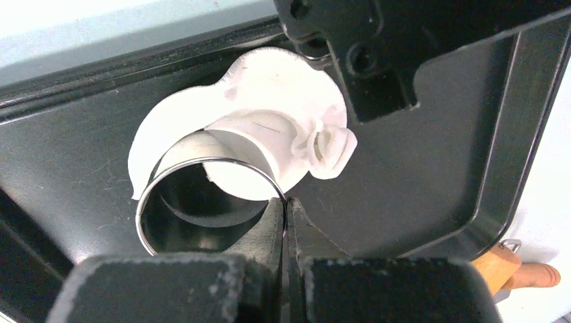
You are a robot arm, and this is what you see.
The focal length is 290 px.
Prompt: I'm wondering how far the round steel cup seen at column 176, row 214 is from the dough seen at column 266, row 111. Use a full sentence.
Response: The vector from the dough seen at column 266, row 111 to the round steel cup seen at column 176, row 214 has a length of 3.0 inches.

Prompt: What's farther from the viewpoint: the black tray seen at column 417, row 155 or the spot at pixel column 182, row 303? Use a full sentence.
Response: Between the black tray seen at column 417, row 155 and the spot at pixel column 182, row 303, the one lying at greater depth is the black tray seen at column 417, row 155.

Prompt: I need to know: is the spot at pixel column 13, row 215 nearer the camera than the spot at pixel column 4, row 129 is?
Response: Nope.

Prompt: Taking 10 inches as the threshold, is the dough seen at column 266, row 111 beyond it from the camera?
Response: Nope.

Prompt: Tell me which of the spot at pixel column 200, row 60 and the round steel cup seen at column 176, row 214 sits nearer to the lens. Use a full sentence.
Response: Of the spot at pixel column 200, row 60 and the round steel cup seen at column 176, row 214, the camera is closer to the spot at pixel column 200, row 60.

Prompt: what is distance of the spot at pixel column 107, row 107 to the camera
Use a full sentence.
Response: From where the picture was taken, the spot at pixel column 107, row 107 is about 5.3 inches away.

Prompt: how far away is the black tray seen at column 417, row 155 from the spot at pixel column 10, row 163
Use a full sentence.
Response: The vector from the spot at pixel column 10, row 163 to the black tray seen at column 417, row 155 has a length of 9.4 inches.

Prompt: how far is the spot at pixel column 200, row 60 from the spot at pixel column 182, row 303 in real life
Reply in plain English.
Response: Straight-line distance, the spot at pixel column 182, row 303 to the spot at pixel column 200, row 60: 4.9 inches.

